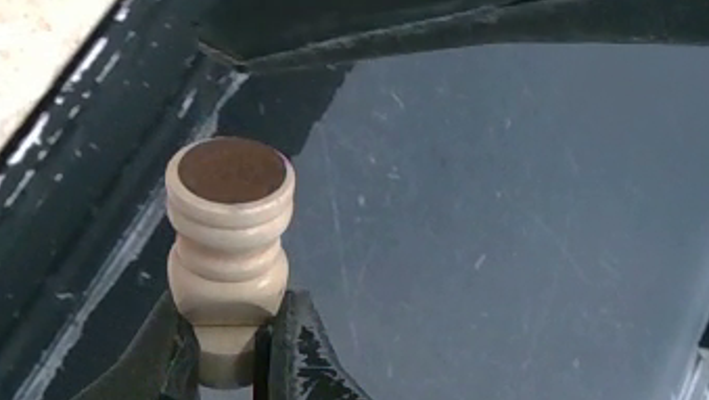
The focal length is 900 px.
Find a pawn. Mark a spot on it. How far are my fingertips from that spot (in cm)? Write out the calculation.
Where the fingertips would meet: at (248, 310), depth ≈ 14.8 cm
Pawn: at (229, 174), depth ≈ 11.6 cm
Forward = object depth − fingertip depth = 11.6 − 14.8 = -3.2 cm
Right of the fingertips ≈ -0.1 cm
Down from the fingertips ≈ -2.3 cm
Total distance = √(forward² + right² + down²) = √((-3.2)² + (-0.1)² + (-2.3)²) = 3.9 cm
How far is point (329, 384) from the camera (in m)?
0.101
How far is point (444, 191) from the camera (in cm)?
50.0
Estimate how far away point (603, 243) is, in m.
0.595
